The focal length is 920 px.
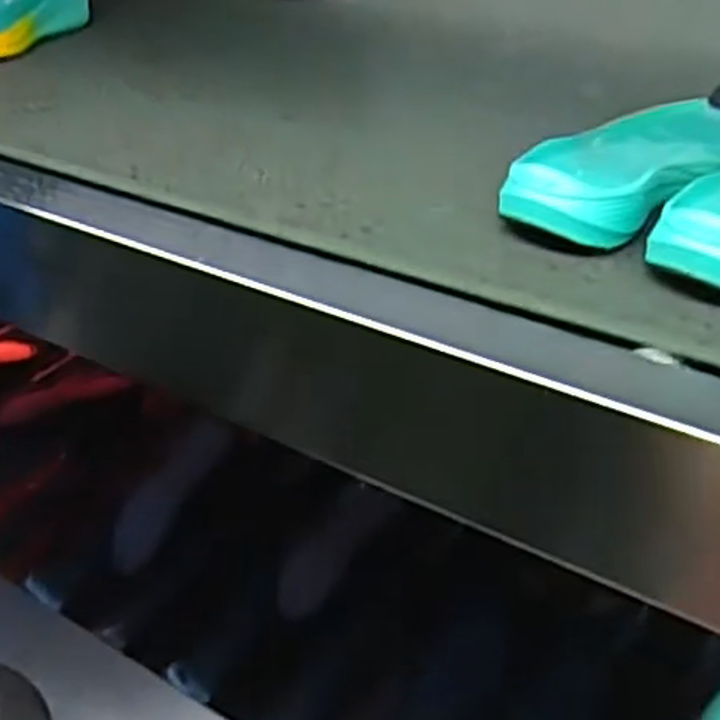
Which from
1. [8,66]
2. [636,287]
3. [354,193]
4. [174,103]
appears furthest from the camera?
[8,66]

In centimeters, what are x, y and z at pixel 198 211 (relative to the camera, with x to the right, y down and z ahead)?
(-9.4, -8.6, 53.5)

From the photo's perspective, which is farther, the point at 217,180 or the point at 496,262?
the point at 217,180

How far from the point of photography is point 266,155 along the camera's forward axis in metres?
0.604

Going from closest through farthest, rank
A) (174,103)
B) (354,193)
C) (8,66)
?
1. (354,193)
2. (174,103)
3. (8,66)

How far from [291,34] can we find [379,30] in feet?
0.279

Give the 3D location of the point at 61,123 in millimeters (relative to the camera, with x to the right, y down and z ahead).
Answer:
(-215, -170, 661)

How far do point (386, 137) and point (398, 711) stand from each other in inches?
19.82

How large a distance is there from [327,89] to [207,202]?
233 millimetres

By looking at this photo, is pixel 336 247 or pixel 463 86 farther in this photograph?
pixel 463 86

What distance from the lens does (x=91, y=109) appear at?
0.691m

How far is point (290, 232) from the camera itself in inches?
20.33

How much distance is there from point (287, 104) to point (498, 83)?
177mm

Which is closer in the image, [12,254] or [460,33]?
[12,254]

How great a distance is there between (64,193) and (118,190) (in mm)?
31

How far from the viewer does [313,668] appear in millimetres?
841

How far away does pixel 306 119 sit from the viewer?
0.667 metres

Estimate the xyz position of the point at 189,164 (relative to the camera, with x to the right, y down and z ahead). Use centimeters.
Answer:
(-11.1, -12.7, 59.6)

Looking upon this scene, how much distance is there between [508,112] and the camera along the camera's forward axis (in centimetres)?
68.1

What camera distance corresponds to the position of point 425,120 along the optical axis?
0.657m

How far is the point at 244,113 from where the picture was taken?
68.1cm

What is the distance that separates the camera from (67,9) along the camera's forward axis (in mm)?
867

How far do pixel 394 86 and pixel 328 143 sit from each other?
142mm
